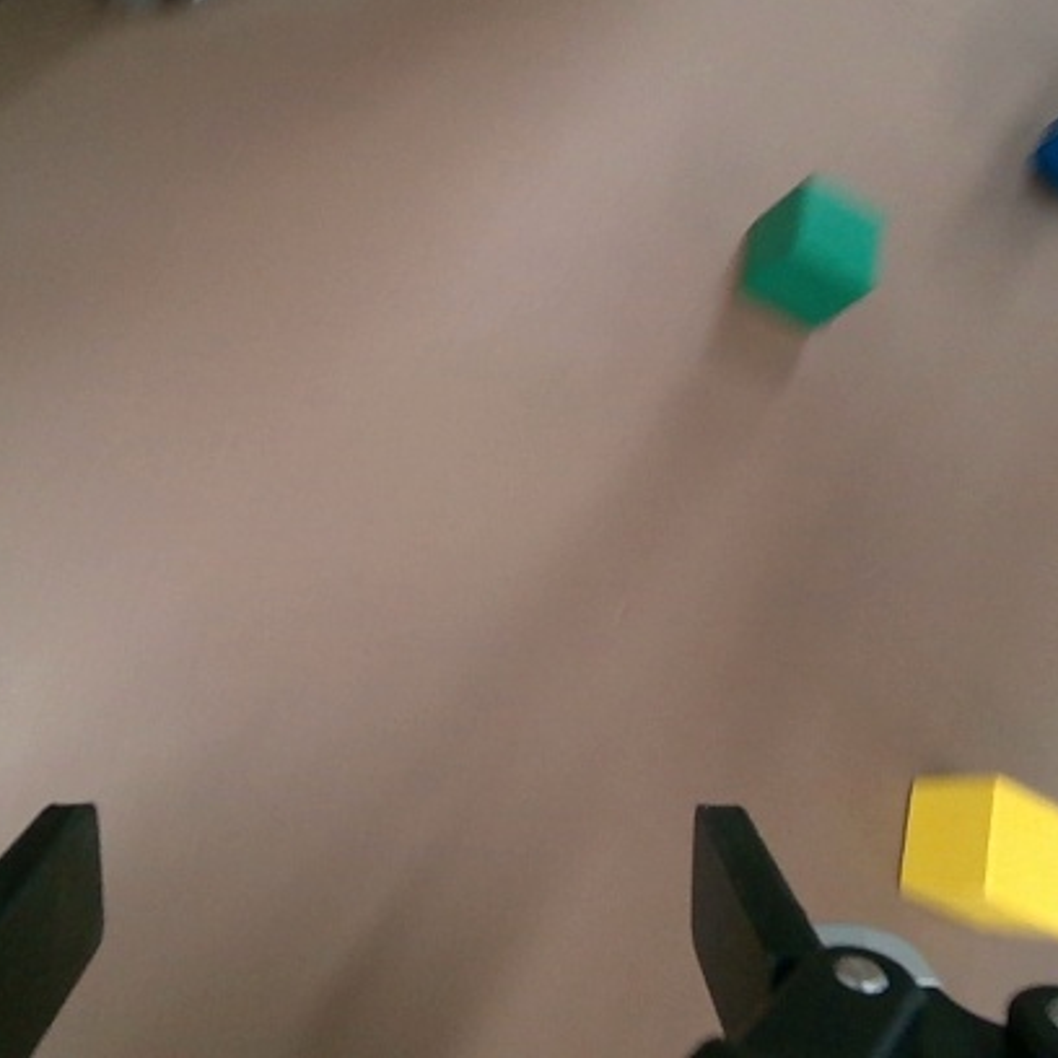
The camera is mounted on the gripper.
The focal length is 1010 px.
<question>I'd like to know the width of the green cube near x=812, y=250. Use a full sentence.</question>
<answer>Width-wise, the green cube near x=812, y=250 comes in at 7.0 cm.</answer>
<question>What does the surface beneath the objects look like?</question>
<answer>It is a plain, smooth-looking, brownish-beige surface with soft shadows across it.</answer>
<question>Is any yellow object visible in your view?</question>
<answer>Yes, there is a yellow block at the right side of my view.</answer>
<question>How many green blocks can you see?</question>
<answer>I can see one green block.</answer>
